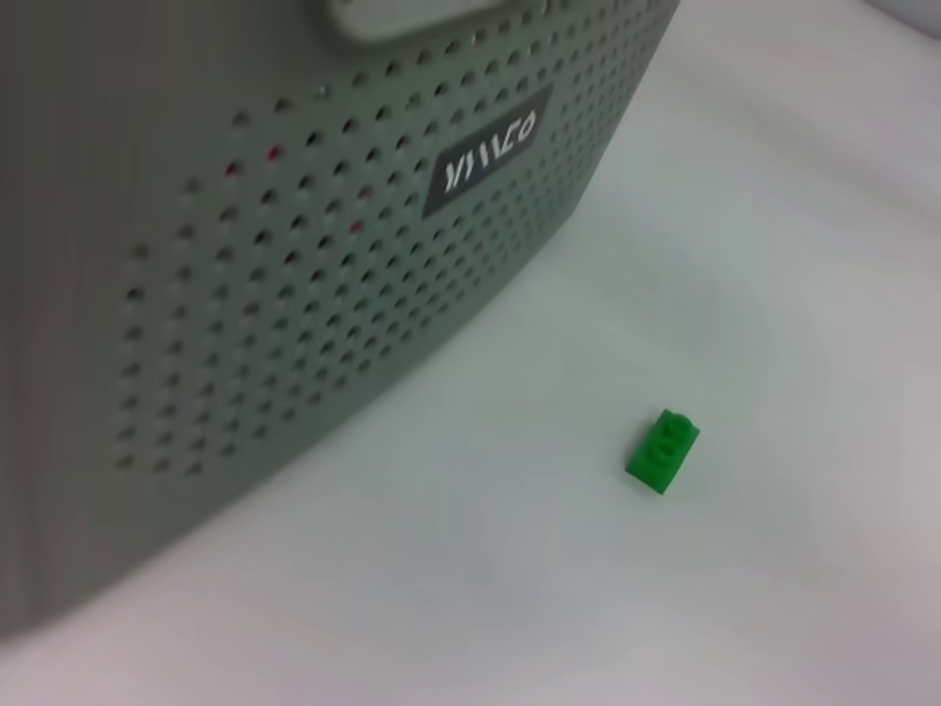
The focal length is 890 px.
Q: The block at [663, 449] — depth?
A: That's 31.9cm.
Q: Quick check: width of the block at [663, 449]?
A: Just about 1.6cm.
